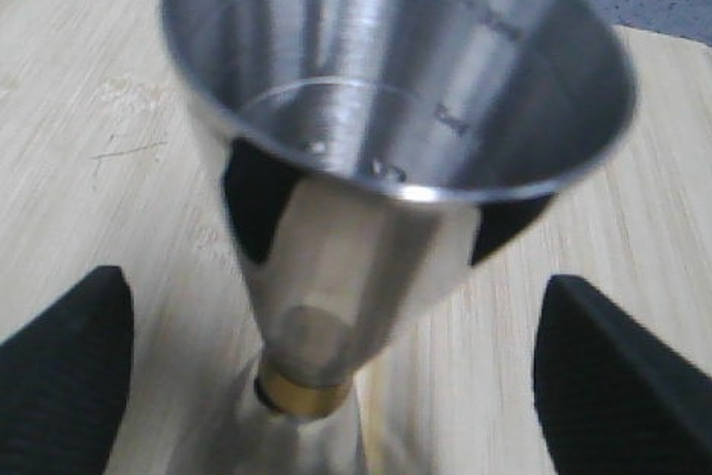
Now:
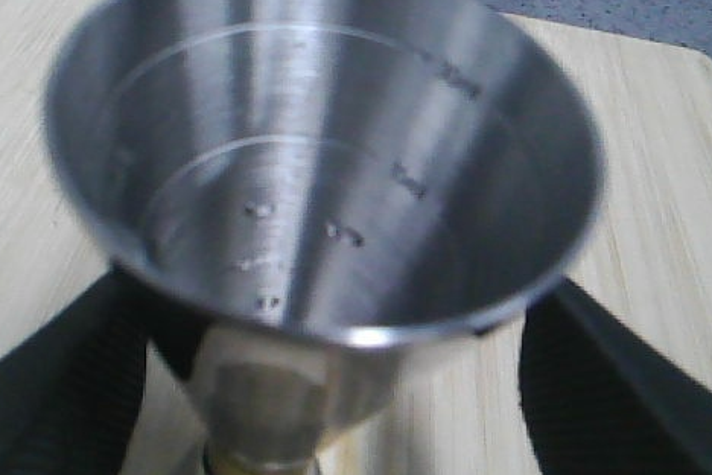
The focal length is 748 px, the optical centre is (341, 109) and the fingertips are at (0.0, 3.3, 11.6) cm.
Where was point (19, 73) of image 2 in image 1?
[54, 49]
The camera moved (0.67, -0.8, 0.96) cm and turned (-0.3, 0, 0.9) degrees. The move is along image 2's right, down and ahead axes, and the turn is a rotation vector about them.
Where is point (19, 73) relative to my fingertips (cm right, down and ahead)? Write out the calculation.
In image 1: (54, 49)
Lens distortion: small
Corrected for the turn = (54, 49) rotated by (0.3, 0, -0.9) degrees = (53, 50)
Disparity in x = 53 - 19 = 34 px
Pixels from centre = 53 - 341 = -288 px
Depth = (focal length * move right - pixels from centre * move ahead) / disparity = (748 * 0.67 - (-288) * 0.96) / 34 = (501.16 - (-276.48)) / 34 = 777.64 / 34 = 22.9 cm
Right of the camera = (x - centre x) * depth / focal length = (19 - 341) * 22.9 / 748 = -9.9 cm
Down from the camera = (y - centre y) * depth / focal length = (73 - 109) * 22.9 / 748 = -1.1 cm
Offset = (right, down, depth) - fingertips = (-9.9, -1.1, 22.9) - (0.0, 3.3, 11.6) = (-9.9, -4.4, 11.3) cm
Is that point where the fingertips would close? no
